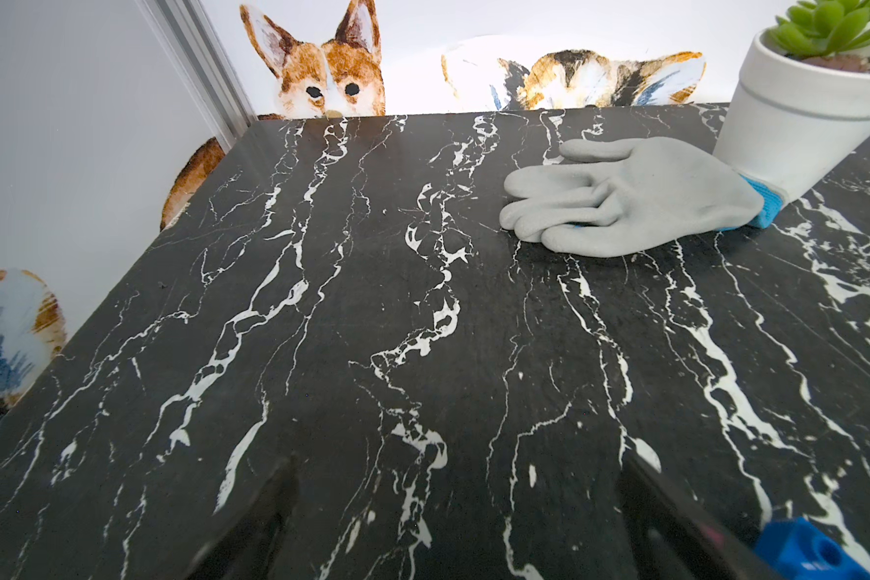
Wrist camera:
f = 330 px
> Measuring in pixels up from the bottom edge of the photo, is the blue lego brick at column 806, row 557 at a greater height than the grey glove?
no
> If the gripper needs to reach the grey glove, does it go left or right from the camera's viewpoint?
right
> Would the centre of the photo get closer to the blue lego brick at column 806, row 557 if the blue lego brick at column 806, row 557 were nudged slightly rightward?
no
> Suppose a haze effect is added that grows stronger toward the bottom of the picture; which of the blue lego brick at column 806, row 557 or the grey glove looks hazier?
the blue lego brick
